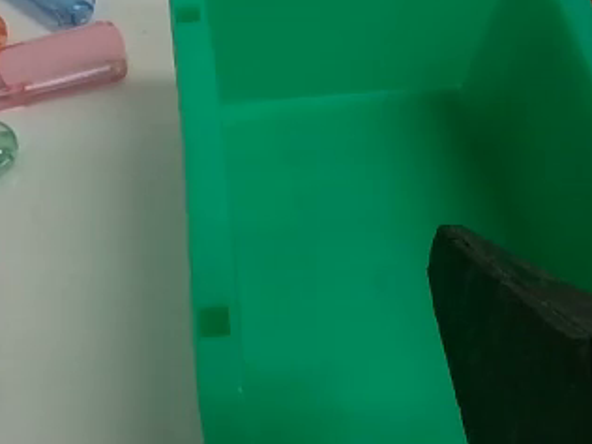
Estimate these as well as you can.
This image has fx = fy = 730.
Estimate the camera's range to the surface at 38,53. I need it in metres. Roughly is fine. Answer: 0.28 m
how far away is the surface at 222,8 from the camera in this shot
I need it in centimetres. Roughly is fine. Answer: 23 cm
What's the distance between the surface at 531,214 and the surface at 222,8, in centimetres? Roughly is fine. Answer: 12 cm
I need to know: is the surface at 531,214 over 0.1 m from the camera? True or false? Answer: true
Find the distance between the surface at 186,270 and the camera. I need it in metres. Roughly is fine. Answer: 0.25 m
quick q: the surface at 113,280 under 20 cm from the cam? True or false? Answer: false
